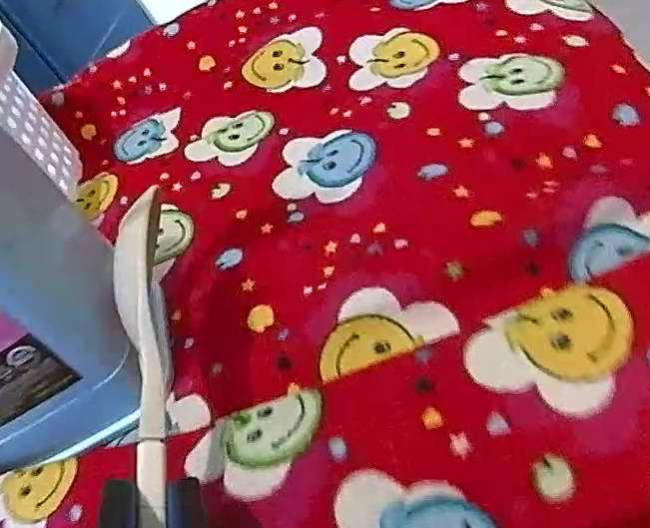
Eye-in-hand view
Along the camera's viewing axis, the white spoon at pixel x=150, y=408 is 12.9 cm out.
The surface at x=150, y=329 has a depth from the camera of 14.3 cm.
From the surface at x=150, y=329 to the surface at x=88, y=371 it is 3.5 cm.
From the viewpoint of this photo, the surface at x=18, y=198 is 14.8 cm away.
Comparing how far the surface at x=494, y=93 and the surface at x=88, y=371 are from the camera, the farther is the surface at x=494, y=93.
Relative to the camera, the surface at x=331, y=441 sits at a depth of 13.4 cm.
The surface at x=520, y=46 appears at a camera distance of 21.2 cm.
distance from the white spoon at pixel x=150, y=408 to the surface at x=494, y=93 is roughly 15.4 cm
